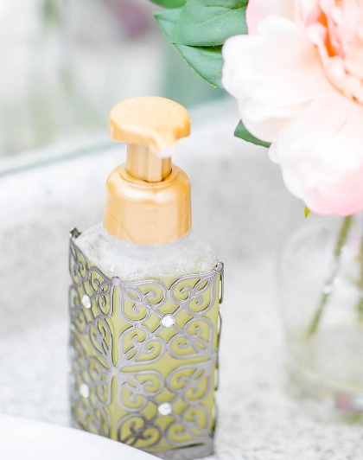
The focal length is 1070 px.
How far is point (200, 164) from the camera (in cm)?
65.3
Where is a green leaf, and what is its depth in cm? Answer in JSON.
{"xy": [194, 54], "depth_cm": 48.5}
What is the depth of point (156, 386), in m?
0.52
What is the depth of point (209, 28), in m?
0.48
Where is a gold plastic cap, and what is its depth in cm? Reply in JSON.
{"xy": [149, 173], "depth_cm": 47.1}
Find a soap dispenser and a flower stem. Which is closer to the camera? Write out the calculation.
Soap dispenser: at (147, 299), depth ≈ 49.4 cm
Flower stem: at (332, 277), depth ≈ 59.7 cm
Comparison: 49.4 < 59.7
Closer: soap dispenser
